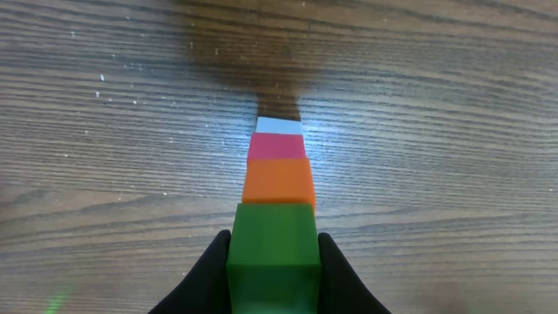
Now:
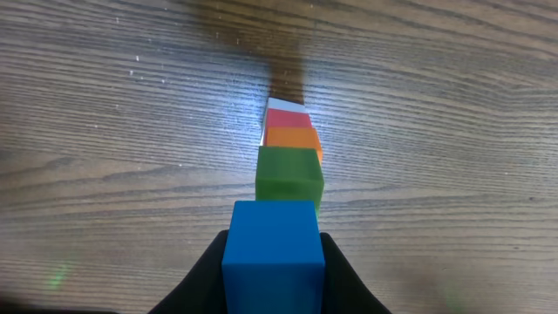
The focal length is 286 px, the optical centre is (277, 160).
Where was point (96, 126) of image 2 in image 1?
[66, 155]
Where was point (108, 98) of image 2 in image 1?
[75, 124]
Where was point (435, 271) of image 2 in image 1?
[464, 298]
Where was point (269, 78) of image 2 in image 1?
[258, 93]
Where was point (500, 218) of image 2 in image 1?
[542, 240]
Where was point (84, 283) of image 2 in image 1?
out of view
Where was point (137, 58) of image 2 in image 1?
[102, 77]
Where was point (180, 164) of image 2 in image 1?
[164, 193]
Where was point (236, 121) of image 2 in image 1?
[224, 144]
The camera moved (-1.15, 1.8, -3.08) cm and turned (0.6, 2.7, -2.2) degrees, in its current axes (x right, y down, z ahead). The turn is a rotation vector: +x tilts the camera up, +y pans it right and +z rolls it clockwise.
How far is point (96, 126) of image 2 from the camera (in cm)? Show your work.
Same point in image 1: (66, 155)
Lens distortion: small
Corrected for the turn = (66, 155) rotated by (-0.6, -2.7, 2.2) degrees = (45, 149)
Parallax in x = 45 - 96 = -51 px
Pixels from centre = 45 - 277 = -232 px
Depth = (focal length * move right - pixels from centre * move ahead) / parallax = (286 * (-1.15) - (-232) * (-3.08)) / (-51) = (-328.9 - 714.56) / (-51) = -1043.46 / (-51) = 20.5 cm
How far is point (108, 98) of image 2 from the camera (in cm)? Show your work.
Same point in image 1: (75, 124)
Lens distortion: small
Corrected for the turn = (75, 124) rotated by (-0.6, -2.7, 2.2) degrees = (56, 118)
Parallax in x = 56 - 108 = -52 px
Pixels from centre = 56 - 277 = -221 px
Depth = (focal length * move right - pixels from centre * move ahead) / parallax = (286 * (-1.15) - (-221) * (-3.08)) / (-52) = (-328.9 - 680.68) / (-52) = -1009.58 / (-52) = 19.4 cm
